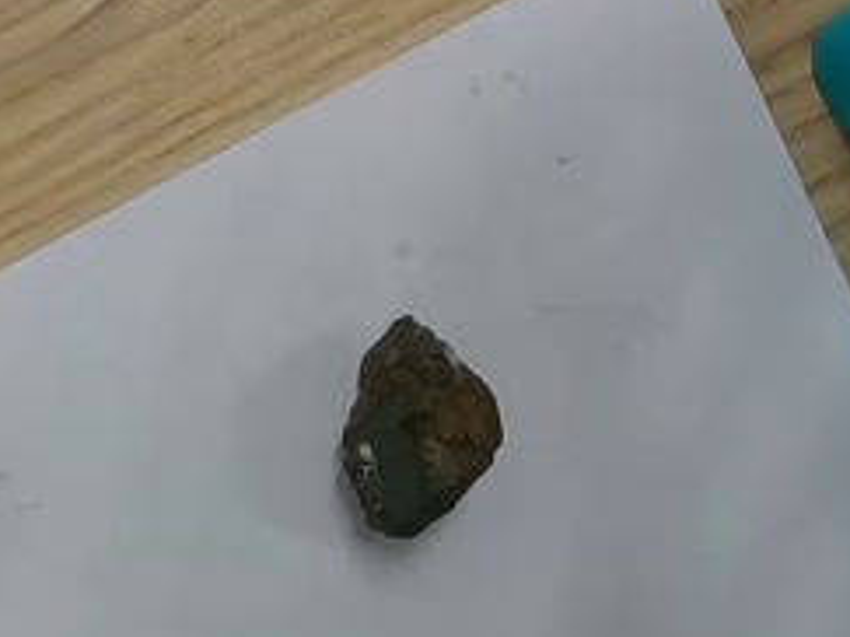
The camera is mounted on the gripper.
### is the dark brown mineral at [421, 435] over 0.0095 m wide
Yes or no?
Yes.

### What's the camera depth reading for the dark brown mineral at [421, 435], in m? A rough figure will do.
0.18 m.

